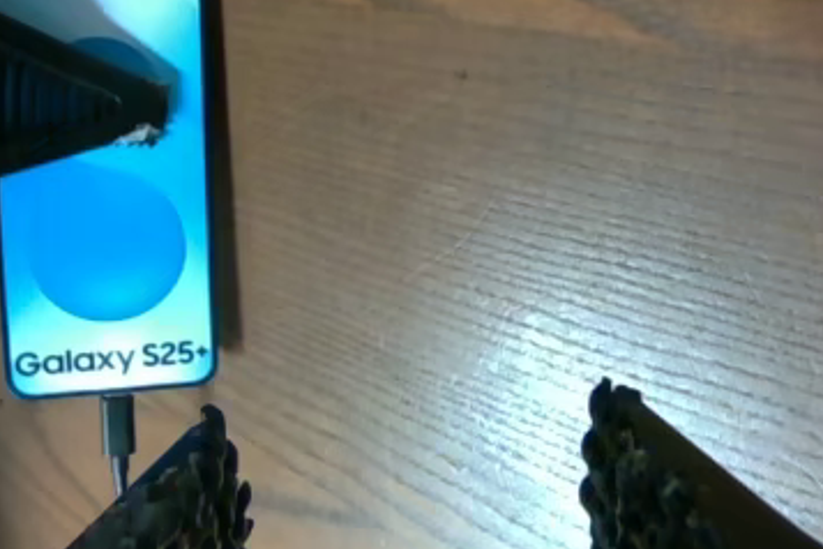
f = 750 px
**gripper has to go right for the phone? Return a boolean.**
False

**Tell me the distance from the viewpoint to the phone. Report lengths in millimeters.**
271 millimetres

